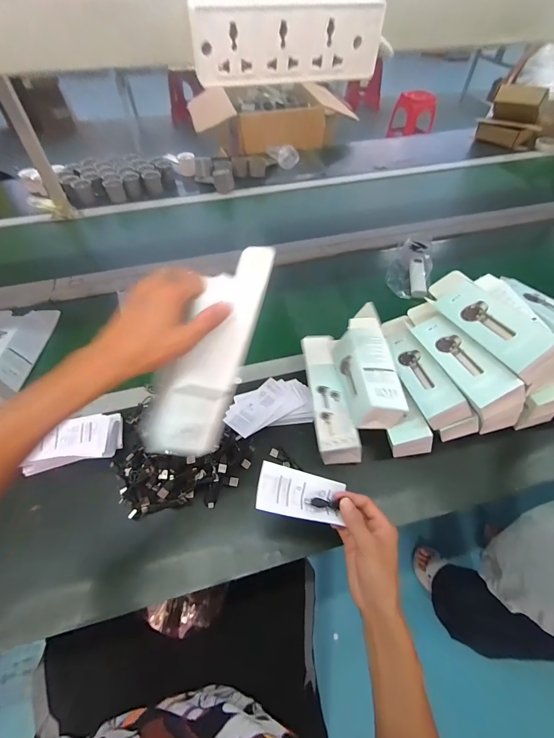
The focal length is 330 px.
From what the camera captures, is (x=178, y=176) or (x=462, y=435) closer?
(x=462, y=435)

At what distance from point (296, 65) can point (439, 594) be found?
4.167ft

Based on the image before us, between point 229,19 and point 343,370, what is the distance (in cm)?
43.1

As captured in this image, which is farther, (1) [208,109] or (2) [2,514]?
(1) [208,109]

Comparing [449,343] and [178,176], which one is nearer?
[449,343]

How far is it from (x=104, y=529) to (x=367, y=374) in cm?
52.6

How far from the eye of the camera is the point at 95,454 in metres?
0.487

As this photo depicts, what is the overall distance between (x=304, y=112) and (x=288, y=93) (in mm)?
296

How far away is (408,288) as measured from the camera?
0.790 meters

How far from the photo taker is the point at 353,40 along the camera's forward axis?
28.4cm

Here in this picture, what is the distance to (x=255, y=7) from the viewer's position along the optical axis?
9.96 inches

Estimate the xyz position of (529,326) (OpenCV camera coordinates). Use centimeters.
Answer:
(31.9, -5.4, 41.1)

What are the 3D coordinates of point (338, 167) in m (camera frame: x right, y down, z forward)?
(0.239, -0.783, 1.268)

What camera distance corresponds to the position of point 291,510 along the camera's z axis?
379mm

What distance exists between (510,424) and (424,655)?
93.4cm

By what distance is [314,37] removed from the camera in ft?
0.902

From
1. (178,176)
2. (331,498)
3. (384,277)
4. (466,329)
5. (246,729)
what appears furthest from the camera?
(178,176)

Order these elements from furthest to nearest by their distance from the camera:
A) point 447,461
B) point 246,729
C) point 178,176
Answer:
point 178,176 > point 447,461 > point 246,729

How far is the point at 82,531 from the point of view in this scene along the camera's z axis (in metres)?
0.557

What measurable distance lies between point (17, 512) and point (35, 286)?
579 mm

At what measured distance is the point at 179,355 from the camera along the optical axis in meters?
0.303

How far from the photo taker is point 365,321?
1.877 feet

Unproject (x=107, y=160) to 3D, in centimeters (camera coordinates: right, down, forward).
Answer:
(-61.2, -75.4, 117.6)
